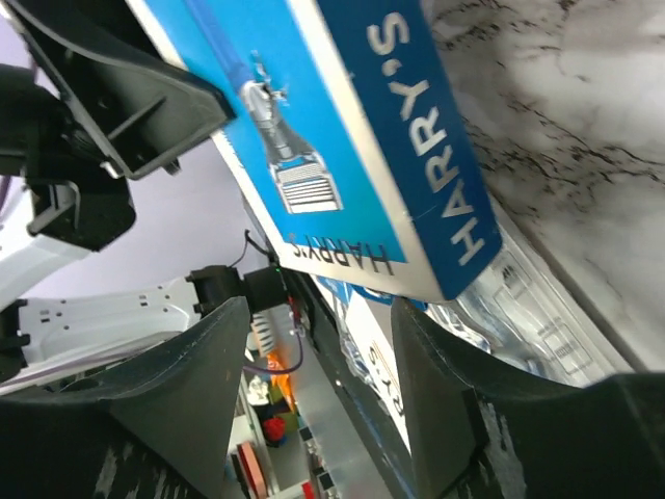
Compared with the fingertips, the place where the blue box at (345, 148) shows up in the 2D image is higher.
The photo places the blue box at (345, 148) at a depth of 5 inches.
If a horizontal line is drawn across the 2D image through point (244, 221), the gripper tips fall below it.
